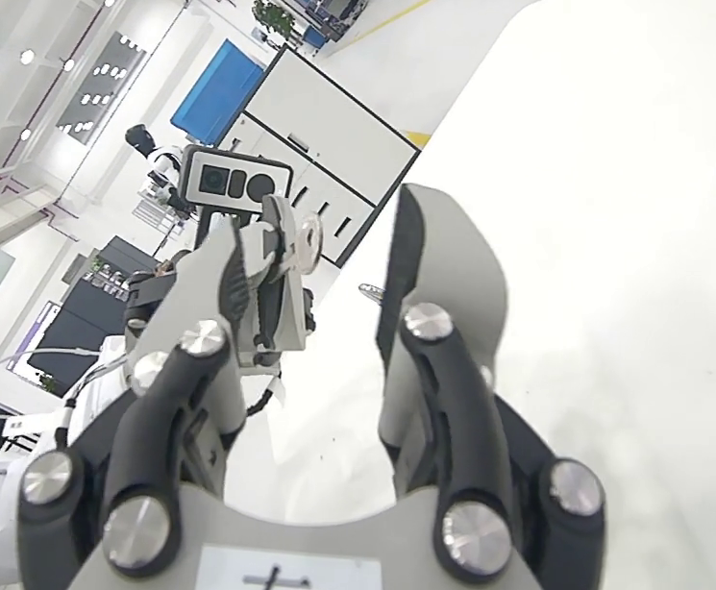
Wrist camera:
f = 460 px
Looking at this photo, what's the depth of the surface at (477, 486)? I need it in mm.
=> 81 millimeters
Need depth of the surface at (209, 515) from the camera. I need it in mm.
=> 77 millimeters
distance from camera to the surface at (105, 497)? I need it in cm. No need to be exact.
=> 7 centimeters
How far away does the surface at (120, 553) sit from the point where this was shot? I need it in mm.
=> 67 millimeters
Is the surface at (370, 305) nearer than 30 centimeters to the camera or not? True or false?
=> false
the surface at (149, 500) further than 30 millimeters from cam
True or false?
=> true
